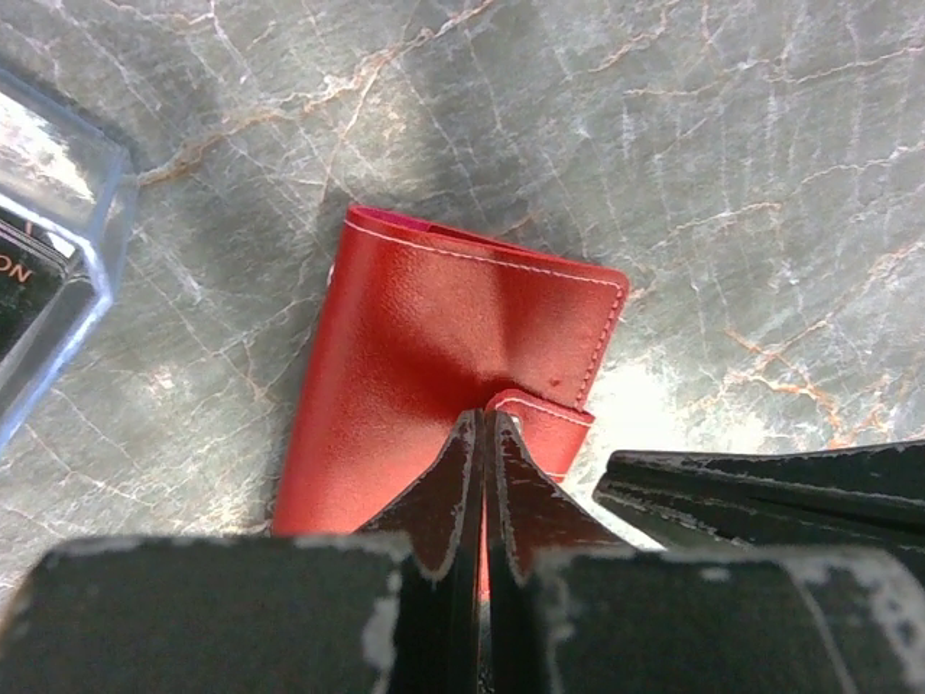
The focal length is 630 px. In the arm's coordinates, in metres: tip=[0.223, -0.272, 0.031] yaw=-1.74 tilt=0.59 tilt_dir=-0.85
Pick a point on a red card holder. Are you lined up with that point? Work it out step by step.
Red card holder: at (469, 321)
Going straight down, the gripper lands at: (472, 409)
Error right in the picture ≈ -0.001 m
Error up in the picture ≈ 0.023 m
Picture right, in the arm's axes = (cos(yaw), sin(yaw)) = (cos(-1.74), sin(-1.74)) = (-0.168, -0.986)
Picture up, in the arm's axes = (-sin(yaw), cos(yaw)) = (0.986, -0.168)
Move = error right × picture right + error up × picture up = -0.001 × (-0.168, -0.986) + 0.023 × (0.986, -0.168) = (0.023, -0.003) m
Goal = tip + move = (0.223, -0.272) + (0.023, -0.003) = (0.246, -0.275) m
Length of the move = √(0.023² + (-0.003)²) = 0.023 m
Lined up (within 0.02 m)? 0.023 ≥ 0.02, so no
